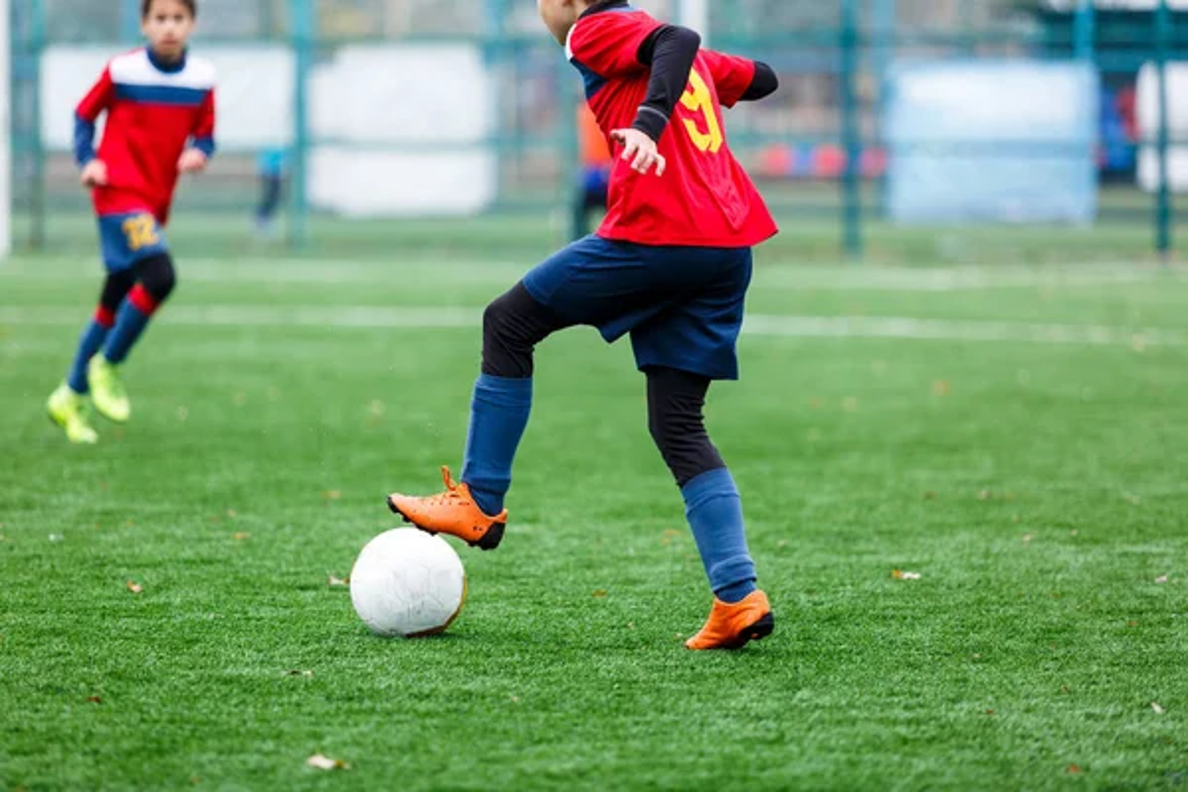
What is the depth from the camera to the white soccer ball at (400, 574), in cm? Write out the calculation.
Edge pixels: (348, 581), (466, 581)
Actual size parallel to the image plane ≈ 29.8 cm
Size in the image = 466 - 348 = 118 px
Focal length ≈ 3720 px
Distance = focal length * actual size / size in the image = 3720 * 29.8 / 118 = 939.5 cm
